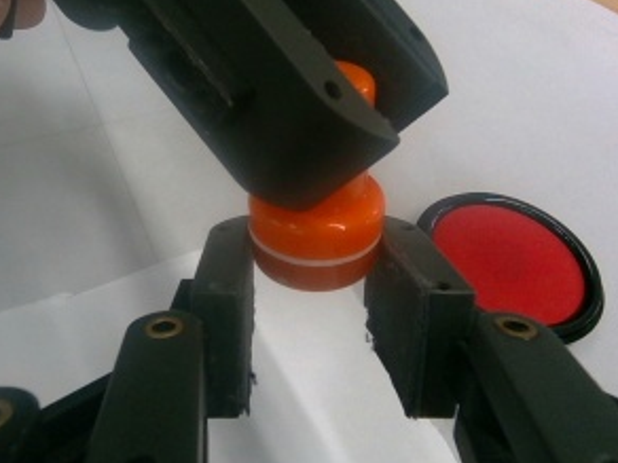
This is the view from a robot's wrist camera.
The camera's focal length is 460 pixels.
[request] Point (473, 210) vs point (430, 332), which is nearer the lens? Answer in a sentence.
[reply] That's point (430, 332).
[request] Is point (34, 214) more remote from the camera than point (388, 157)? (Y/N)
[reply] N
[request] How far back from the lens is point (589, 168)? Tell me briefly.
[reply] Somewhere near 23.9 centimeters.
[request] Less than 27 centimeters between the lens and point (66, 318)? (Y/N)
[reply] Y
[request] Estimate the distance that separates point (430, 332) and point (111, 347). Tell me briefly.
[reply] About 11.2 centimeters apart.
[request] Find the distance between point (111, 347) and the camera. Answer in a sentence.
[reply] I'd say 14.6 centimeters.
